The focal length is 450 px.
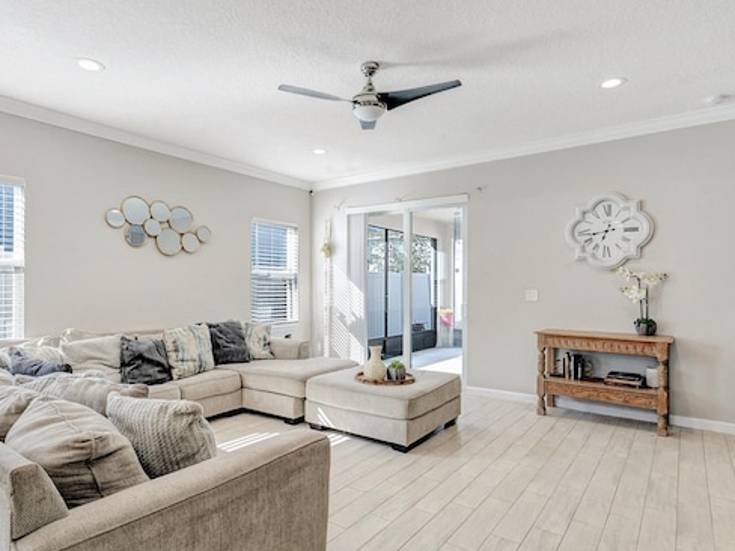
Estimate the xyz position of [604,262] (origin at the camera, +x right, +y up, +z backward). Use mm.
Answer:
(2300, 125, -4513)

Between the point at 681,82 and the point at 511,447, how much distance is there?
3.03 m

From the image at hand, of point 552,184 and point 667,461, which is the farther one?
point 552,184

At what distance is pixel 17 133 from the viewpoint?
3684 mm

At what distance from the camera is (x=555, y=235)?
15.8ft

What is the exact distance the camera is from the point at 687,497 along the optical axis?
2.79m

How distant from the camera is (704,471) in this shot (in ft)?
10.4

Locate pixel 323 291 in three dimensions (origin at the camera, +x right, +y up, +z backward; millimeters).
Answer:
(-660, -230, -6599)

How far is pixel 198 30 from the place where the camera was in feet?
8.73

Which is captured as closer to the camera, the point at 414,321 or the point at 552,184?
the point at 552,184

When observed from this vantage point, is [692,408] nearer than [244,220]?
Yes

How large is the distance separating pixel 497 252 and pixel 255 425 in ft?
10.3

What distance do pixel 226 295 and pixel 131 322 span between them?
1215 millimetres

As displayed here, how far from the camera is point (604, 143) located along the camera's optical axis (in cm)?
457

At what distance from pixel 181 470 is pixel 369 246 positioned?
5008 millimetres

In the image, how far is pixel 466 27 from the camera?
2.67 meters

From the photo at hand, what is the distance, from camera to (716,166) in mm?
4072

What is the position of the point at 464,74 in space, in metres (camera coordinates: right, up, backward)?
(0.69, 1.44, -3.27)

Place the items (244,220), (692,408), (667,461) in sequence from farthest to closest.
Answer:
(244,220), (692,408), (667,461)

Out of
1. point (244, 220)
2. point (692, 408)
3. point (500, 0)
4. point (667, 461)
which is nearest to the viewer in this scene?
point (500, 0)

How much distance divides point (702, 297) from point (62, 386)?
4.77m

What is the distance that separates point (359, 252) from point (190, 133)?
2727 mm

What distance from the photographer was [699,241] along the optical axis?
412 centimetres
